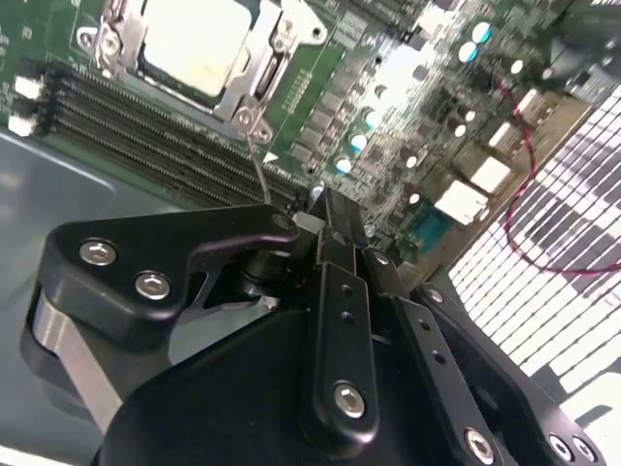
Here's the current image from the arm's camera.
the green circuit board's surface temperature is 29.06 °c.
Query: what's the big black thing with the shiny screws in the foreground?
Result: it's a robot gripper.
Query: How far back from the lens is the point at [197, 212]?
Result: 9.6 centimeters.
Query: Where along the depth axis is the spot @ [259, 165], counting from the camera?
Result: 21.6 centimeters or so.
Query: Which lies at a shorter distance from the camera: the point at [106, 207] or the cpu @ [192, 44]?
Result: The cpu @ [192, 44] is the nearer one.
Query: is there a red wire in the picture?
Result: yes, on the right side
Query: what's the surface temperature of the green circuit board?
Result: the green circuit board's surface is at 29.06 °c.
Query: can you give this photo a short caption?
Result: black gripper reaching over a circuit board
